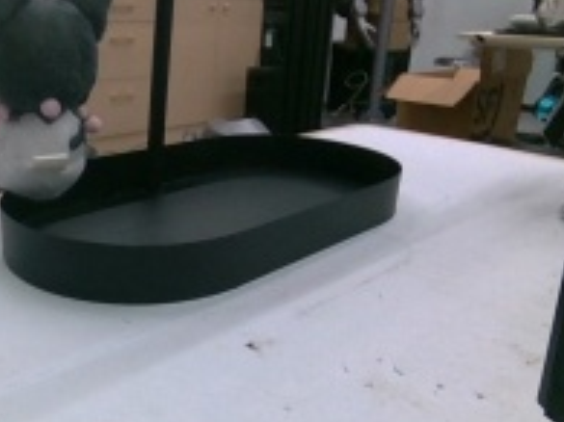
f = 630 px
<question>How much extra distance from the camera does the spot at pixel column 484, row 212 have compared with the spot at pixel column 501, row 336? Report lengths in centimeters. Tell me briefly.</question>
<answer>Estimated 17.7 centimeters.</answer>
<question>How much extra distance from the camera does the spot at pixel column 351, row 10 have compared with the spot at pixel column 357, row 238? Report lengths in centimeters. Tell me briefly.</question>
<answer>Estimated 325.0 centimeters.</answer>
<question>How much extra distance from the camera does the spot at pixel column 131, row 10 have compared with the spot at pixel column 316, row 342? Report lengths in centimeters. Tell me briefly.</question>
<answer>Estimated 264.3 centimeters.</answer>
<question>Guess how far the spot at pixel column 192, row 59 is from the lens. Report lengths in centimeters. Answer in a sentence.</question>
<answer>That's 327.2 centimeters.</answer>
